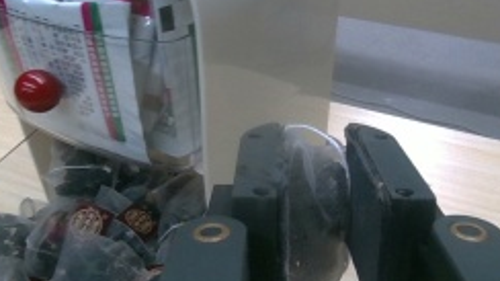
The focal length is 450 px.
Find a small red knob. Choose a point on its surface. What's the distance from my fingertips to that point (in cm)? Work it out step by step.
Where the fingertips would meet: pixel (307, 155), depth ≈ 11.2 cm
Small red knob: pixel (37, 89), depth ≈ 17.3 cm
Forward = object depth - fingertip depth = 17.3 - 11.2 = 6.1 cm
Right of the fingertips ≈ -10.0 cm
Down from the fingertips ≈ -2.2 cm
Distance = sqrt(forward^2 + right^2 + down^2) = sqrt(6.1^2 + (-10.0)^2 + (-2.2)^2) = 11.9 cm
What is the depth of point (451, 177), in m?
0.351
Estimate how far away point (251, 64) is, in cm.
19.3
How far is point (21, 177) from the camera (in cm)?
24.0
